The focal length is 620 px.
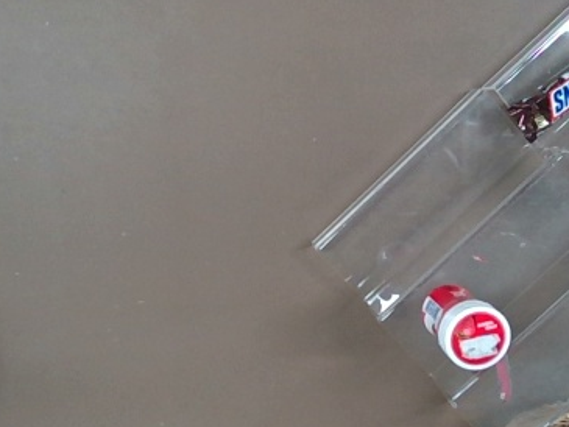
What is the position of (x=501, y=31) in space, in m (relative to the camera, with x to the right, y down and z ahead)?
(0.207, -0.173, 0.599)

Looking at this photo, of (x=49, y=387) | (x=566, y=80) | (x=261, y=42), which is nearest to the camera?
(x=566, y=80)

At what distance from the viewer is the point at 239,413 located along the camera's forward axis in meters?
0.64

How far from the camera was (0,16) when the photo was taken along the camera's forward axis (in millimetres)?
606

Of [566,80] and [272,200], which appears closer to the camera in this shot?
[566,80]

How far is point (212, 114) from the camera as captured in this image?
610 mm

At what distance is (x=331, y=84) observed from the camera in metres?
0.60

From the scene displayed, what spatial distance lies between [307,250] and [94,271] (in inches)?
8.53

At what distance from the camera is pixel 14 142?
24.31 inches

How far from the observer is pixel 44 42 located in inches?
23.88

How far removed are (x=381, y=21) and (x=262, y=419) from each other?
41.9 cm

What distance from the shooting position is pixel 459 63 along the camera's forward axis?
0.60m

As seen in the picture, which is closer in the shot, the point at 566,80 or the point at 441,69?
the point at 566,80

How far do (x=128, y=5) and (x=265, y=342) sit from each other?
351 millimetres

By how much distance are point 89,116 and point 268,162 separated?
178 millimetres

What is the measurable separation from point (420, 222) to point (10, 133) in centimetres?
40.9

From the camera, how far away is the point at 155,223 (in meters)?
0.62

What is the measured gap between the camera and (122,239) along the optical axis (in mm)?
624

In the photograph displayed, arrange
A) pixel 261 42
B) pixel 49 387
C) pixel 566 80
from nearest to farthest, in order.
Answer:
pixel 566 80, pixel 261 42, pixel 49 387

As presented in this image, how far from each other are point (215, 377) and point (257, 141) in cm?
24.8

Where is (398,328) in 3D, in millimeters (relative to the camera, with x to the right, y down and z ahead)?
(116, 117, 624)

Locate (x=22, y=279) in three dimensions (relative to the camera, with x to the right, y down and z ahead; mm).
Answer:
(-264, 67, 632)
